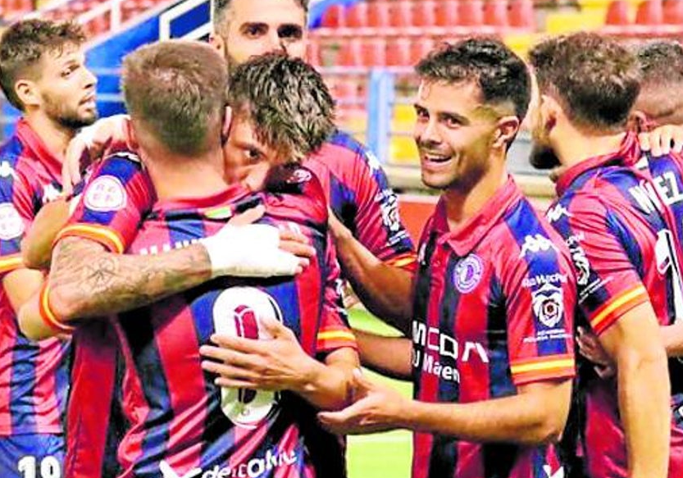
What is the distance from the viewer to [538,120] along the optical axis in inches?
185

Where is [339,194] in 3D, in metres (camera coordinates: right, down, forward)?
(-0.01, -0.11, 5.06)

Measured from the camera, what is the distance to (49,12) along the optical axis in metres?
25.0

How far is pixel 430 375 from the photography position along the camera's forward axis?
175 inches

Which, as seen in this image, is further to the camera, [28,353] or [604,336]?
[28,353]

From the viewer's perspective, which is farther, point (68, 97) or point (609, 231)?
point (68, 97)

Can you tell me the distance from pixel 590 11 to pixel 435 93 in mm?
15859

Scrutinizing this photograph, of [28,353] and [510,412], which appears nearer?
[510,412]

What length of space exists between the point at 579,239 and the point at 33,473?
2098mm

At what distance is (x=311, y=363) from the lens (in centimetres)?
403

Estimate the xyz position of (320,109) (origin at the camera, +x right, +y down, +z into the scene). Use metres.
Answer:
(-0.04, -0.27, 4.09)

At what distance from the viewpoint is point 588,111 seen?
4.59 metres

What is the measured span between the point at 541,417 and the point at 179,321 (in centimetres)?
81

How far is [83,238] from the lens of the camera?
4.04 metres

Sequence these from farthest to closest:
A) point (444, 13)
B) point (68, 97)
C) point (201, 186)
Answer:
point (444, 13) > point (68, 97) > point (201, 186)

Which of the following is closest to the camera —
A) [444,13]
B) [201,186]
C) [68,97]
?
[201,186]

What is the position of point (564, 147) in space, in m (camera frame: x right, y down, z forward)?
(0.53, -0.22, 4.67)

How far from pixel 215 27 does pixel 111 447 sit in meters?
1.56

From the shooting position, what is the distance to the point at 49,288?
4075 millimetres

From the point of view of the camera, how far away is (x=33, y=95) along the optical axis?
584 centimetres

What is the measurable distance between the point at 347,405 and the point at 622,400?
0.62m

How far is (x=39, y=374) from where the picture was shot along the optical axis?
5855mm

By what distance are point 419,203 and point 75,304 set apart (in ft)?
39.2
